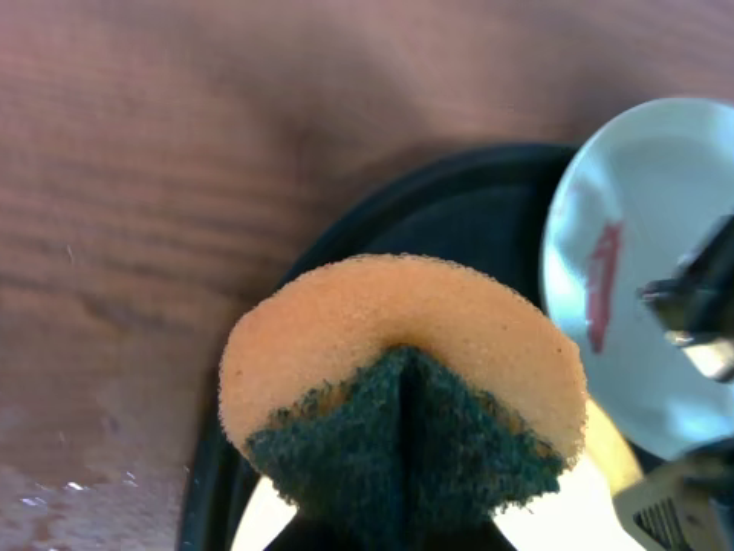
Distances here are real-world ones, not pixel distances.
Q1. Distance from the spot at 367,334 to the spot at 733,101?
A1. Somewhere around 38.5 centimeters.

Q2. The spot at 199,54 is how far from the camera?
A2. 22.6 centimeters from the camera.

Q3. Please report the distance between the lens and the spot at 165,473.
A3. Close to 18.3 centimeters.

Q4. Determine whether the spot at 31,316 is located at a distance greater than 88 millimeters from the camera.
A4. Yep

